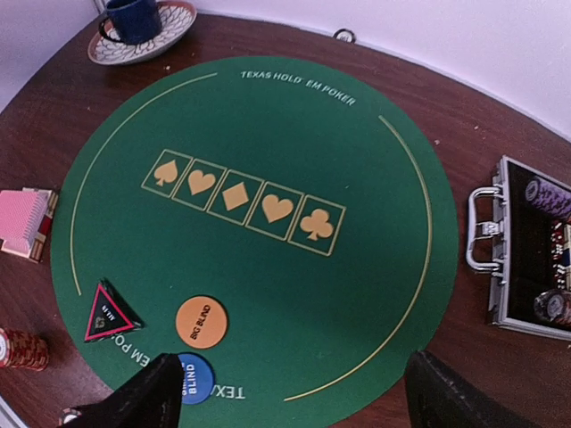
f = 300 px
how far do I still have to push forward to be even with the blue button 3.8 inches
If the end effector should aim straight at the blue button, what in-plane move is needed? left by 3.3 inches; down by 5.7 inches
Determine if the end effector, advanced 10 inches along its pointing direction, would still be short of the triangular marker at (108,320). no
